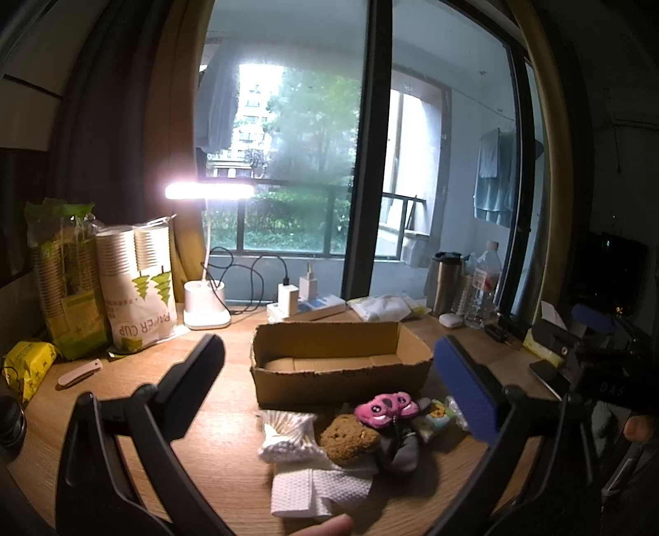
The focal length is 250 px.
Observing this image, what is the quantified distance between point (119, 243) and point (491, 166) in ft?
6.681

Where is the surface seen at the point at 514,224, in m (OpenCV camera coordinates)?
(0.889, -0.199, 0.951)

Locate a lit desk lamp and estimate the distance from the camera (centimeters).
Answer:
(206, 305), 49.0 centimeters

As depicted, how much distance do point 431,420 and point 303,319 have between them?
14.18 inches

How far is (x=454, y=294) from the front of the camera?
24.61 inches

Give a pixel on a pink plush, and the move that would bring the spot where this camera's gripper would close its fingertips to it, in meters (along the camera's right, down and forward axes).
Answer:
[389,408], offset (0.075, 0.135, 0.131)

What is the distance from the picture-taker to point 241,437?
241mm

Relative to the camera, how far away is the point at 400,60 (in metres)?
0.818

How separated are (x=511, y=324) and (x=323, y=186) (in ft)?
2.149

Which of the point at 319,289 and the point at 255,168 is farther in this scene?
the point at 319,289

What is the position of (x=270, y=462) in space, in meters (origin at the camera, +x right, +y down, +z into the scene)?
(-0.059, 0.203, 0.199)

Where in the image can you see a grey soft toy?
[402,452]

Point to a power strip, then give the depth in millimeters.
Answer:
(307,307), 582 millimeters

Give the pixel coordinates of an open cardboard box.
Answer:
(338, 363)

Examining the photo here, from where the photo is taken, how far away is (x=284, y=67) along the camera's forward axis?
0.565 m

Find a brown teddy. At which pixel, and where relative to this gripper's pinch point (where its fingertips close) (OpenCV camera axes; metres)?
[348, 437], offset (0.022, 0.140, 0.085)

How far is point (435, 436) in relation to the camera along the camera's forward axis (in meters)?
0.251

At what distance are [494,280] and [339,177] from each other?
51.6 cm

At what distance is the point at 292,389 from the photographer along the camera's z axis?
297mm

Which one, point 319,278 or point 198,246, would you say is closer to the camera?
point 198,246

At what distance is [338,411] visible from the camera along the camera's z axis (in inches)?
11.59

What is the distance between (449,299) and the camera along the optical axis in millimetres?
623

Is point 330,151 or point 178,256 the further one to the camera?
point 330,151
